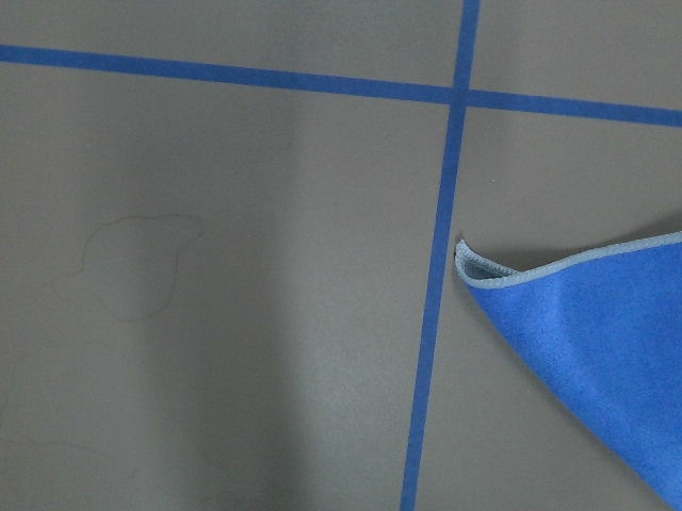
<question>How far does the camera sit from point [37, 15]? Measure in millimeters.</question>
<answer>295 mm.</answer>
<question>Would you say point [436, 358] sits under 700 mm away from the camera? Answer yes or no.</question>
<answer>Yes</answer>
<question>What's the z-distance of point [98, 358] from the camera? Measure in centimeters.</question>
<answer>About 32.7 cm.</answer>
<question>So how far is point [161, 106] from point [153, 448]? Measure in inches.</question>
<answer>Roughly 8.9 in.</answer>
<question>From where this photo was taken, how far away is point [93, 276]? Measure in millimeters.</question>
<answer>About 319 mm from the camera.</answer>
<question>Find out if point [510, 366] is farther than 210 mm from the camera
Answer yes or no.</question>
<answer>Yes</answer>
